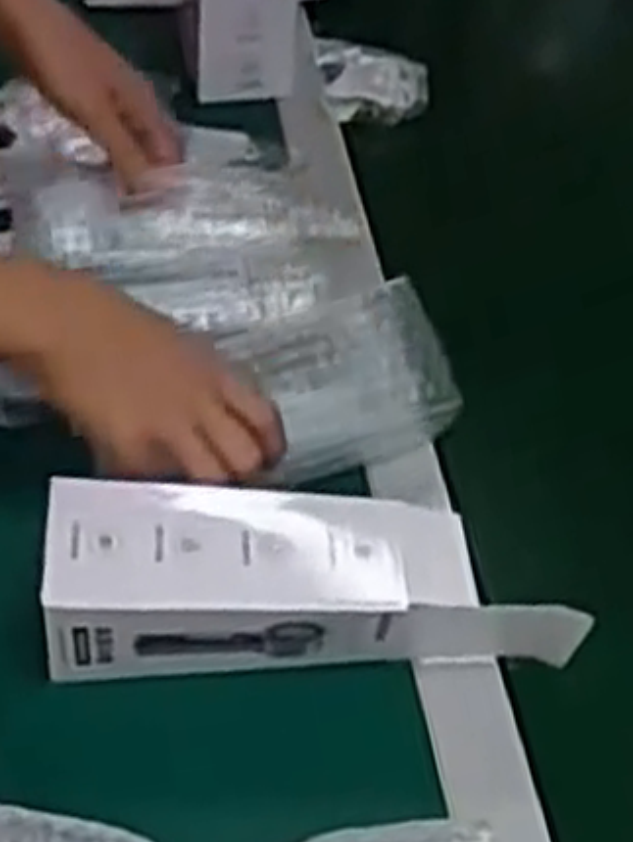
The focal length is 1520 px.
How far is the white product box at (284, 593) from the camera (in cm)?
71.3
